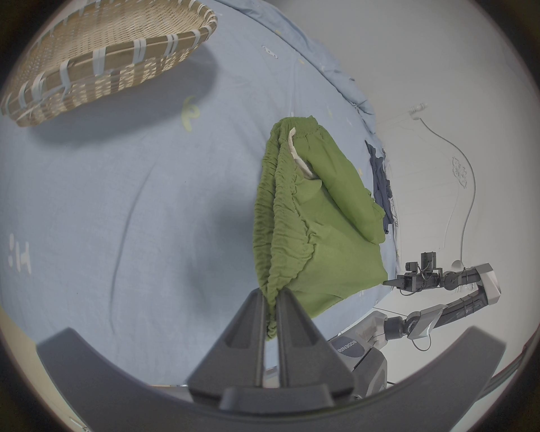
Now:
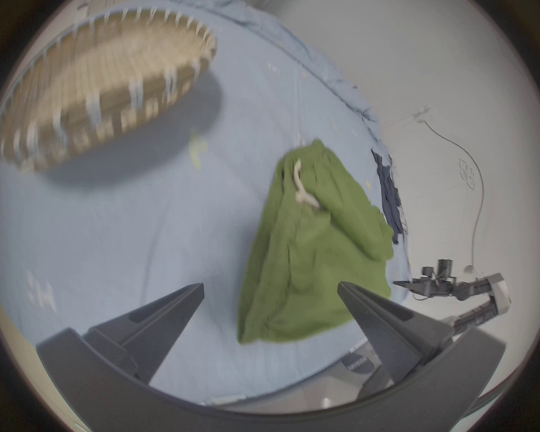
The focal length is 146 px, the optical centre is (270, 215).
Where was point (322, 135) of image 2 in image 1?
[316, 116]
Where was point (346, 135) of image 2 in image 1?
[339, 122]
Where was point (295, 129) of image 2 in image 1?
[288, 108]
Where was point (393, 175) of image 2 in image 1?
[385, 168]
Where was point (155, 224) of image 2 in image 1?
[142, 179]
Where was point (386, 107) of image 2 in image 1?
[382, 103]
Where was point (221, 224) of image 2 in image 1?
[209, 184]
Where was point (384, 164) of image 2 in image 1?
[377, 155]
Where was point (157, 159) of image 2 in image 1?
[150, 120]
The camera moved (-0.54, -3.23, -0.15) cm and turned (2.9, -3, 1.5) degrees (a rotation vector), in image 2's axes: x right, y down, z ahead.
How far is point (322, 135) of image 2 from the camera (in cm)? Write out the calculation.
Same point in image 1: (316, 116)
Lens distortion: too large to triangulate
Depth ~ 31.6 cm
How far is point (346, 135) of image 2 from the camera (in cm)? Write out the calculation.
Same point in image 1: (339, 122)
Lens distortion: too large to triangulate
Depth ~ 42.7 cm
